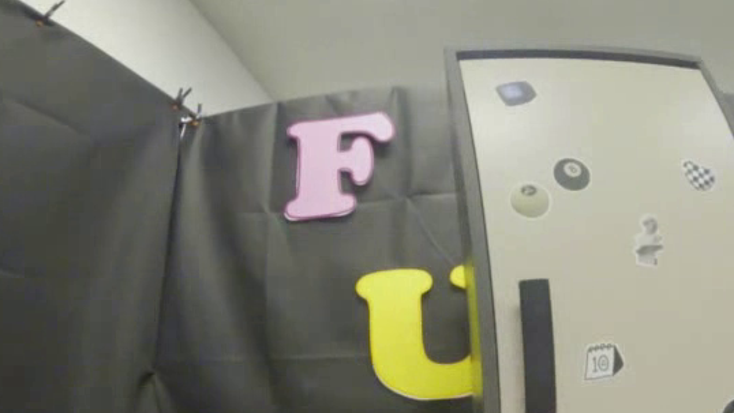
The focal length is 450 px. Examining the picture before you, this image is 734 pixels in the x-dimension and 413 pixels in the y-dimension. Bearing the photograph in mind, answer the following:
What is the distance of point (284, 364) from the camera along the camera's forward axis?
0.929 metres

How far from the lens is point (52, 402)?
63.8cm

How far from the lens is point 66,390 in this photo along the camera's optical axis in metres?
0.685

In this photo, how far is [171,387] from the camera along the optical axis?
940mm

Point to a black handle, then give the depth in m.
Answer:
(536, 348), 0.355 m

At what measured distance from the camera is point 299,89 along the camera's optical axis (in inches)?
127.62

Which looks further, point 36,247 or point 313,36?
point 313,36

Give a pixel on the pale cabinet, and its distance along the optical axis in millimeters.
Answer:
(628, 248), 403 millimeters

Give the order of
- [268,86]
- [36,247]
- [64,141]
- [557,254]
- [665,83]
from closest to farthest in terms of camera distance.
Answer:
[557,254] < [665,83] < [36,247] < [64,141] < [268,86]

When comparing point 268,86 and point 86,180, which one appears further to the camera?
point 268,86

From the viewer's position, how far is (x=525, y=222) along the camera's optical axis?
44.6 centimetres

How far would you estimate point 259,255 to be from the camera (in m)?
1.080

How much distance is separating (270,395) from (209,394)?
0.533ft

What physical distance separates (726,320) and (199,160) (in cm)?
134.8

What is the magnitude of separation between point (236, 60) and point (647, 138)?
2.846m

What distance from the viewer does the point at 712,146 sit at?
42.4 cm

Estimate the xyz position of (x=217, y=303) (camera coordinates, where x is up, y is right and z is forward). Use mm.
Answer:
(-262, -379, 1025)

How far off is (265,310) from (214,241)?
269 millimetres

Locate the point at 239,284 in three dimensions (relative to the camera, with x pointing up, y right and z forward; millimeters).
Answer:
(-212, -323, 1048)
